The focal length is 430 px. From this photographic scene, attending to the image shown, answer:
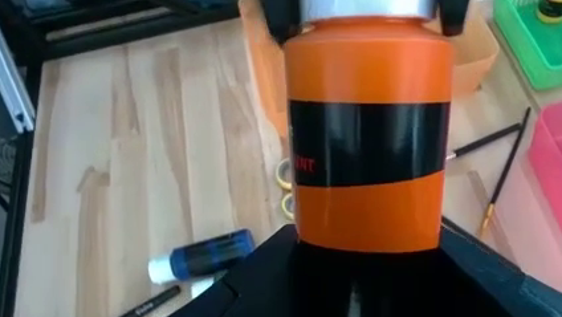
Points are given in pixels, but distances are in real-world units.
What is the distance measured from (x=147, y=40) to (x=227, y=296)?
598 mm

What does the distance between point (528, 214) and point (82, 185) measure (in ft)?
1.588

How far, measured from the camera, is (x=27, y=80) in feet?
2.007

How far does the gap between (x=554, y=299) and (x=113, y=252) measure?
46.6 centimetres

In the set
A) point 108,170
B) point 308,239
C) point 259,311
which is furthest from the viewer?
point 108,170

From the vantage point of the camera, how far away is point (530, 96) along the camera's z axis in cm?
46.8

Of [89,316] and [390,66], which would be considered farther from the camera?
[89,316]

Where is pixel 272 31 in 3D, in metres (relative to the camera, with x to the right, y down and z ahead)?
(-0.001, -0.025, 0.085)

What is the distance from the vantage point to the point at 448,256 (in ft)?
0.266

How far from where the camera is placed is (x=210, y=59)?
1.891 feet

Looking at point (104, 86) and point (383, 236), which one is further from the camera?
point (104, 86)

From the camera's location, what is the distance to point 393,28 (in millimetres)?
75

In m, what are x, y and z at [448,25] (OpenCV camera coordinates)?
(0.030, -0.024, 0.076)

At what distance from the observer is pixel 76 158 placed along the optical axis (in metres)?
0.536

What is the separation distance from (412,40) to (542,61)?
440mm

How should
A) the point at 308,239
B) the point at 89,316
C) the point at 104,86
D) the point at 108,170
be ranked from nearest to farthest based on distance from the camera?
1. the point at 308,239
2. the point at 89,316
3. the point at 108,170
4. the point at 104,86

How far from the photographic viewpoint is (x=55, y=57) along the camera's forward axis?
0.622 metres

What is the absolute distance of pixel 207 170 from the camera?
19.54 inches

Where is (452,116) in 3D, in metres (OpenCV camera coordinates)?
(0.195, -0.048, 0.474)

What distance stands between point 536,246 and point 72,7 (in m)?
0.657

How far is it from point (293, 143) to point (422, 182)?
0.026 meters

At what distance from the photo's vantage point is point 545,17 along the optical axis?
1.647 feet

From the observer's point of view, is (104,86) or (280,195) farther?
(104,86)
